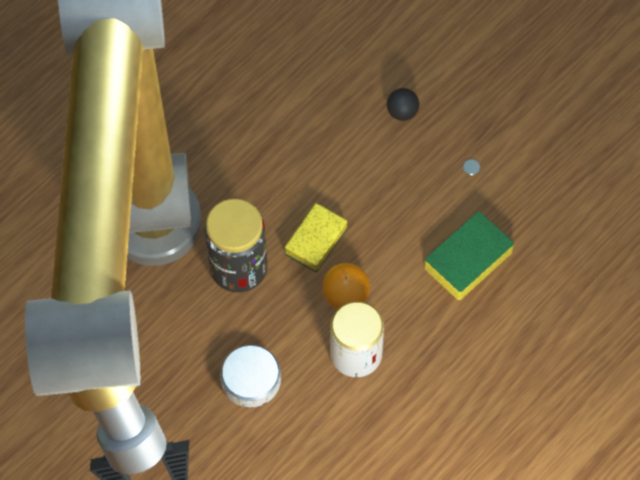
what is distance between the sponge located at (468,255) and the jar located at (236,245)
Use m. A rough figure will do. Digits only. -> 0.4
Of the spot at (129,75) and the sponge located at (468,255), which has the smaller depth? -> spot at (129,75)
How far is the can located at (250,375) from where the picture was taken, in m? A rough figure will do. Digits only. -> 2.6
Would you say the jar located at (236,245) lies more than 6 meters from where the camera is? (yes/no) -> no
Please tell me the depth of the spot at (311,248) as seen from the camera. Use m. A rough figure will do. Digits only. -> 2.7
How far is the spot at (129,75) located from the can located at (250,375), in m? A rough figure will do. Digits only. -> 0.6
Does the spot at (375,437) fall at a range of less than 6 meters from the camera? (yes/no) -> yes
